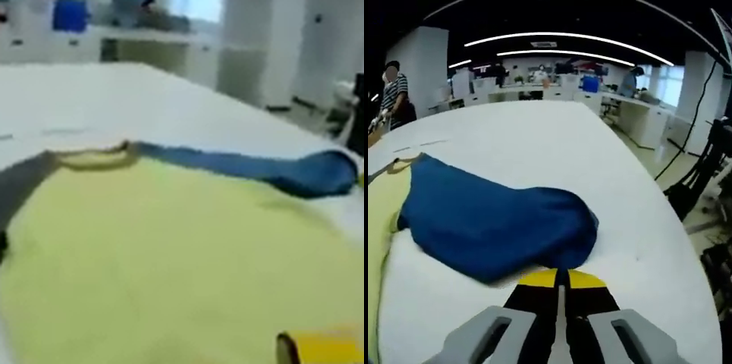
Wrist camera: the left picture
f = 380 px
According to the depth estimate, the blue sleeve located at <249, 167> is 20.9 inches from the camera.
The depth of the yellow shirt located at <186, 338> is 9.4 inches.
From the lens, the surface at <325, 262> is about 13.8 inches away.
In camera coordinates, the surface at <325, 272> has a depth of 13.2 inches.
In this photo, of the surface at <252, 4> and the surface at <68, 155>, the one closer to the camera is the surface at <68, 155>.
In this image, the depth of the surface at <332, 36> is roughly 164.0 inches.
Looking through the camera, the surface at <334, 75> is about 168.0 inches away.
